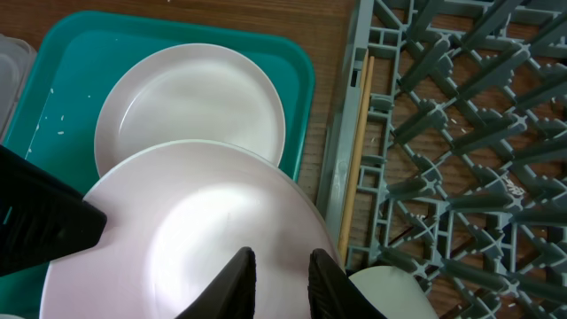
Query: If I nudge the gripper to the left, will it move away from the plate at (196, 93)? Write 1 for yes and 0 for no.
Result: 0
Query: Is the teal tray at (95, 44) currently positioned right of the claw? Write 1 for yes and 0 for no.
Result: 0
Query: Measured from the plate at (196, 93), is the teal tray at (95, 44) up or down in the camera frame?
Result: up
